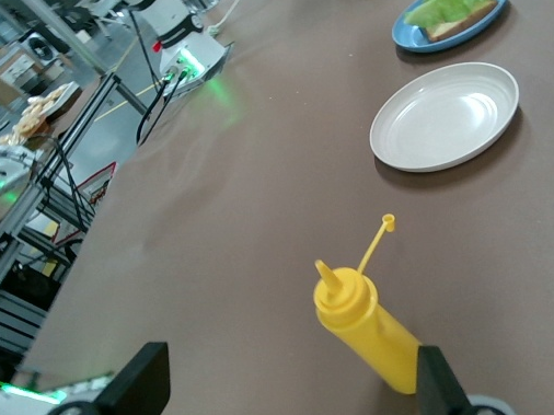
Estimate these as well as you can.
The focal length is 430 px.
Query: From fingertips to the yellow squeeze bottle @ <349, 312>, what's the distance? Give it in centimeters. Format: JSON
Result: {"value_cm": 12.3}
